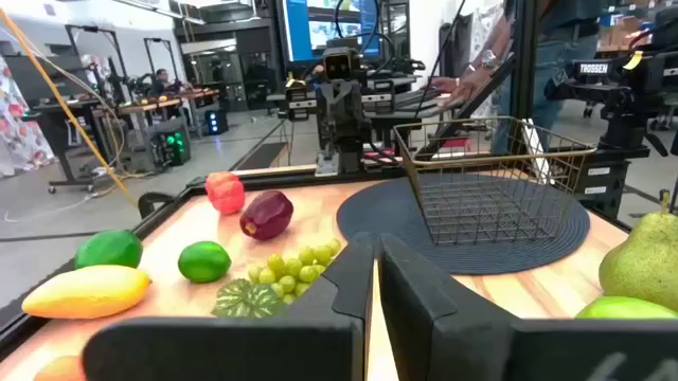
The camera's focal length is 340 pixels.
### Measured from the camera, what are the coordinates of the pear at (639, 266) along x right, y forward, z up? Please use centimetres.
[25.7, 29.4, -6.3]

